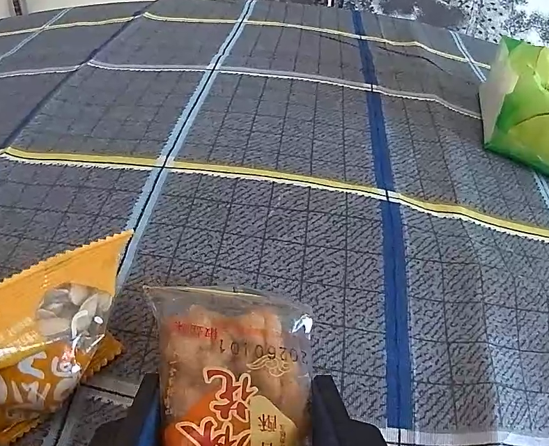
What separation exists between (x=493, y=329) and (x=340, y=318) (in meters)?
0.06

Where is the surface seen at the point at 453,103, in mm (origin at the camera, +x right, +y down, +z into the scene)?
(124, -84, 270)

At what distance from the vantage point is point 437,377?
0.433ft

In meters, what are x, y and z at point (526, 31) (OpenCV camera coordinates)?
(0.383, -0.300, 0.523)

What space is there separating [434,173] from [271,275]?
0.356 ft

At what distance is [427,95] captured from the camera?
27.3 cm

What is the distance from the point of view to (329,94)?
0.847 ft

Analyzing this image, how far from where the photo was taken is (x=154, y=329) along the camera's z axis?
0.451 ft

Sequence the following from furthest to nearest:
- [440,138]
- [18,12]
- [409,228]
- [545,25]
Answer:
[18,12], [545,25], [440,138], [409,228]

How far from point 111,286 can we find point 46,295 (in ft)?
0.08

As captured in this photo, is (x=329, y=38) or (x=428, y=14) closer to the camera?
(x=329, y=38)

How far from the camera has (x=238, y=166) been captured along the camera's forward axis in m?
0.20

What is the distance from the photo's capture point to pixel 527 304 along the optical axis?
155 millimetres

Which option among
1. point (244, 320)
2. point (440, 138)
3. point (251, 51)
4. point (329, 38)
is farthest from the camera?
point (329, 38)

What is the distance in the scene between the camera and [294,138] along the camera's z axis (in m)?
0.22

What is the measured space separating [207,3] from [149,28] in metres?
0.09

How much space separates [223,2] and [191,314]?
1.237 feet

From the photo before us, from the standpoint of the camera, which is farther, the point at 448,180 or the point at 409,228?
the point at 448,180

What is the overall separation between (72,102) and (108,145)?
62 mm

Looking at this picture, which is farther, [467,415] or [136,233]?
[136,233]

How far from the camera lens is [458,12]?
1.695ft

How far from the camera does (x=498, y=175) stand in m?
0.22

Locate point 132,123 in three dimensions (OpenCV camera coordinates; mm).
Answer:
(-78, -57, 225)
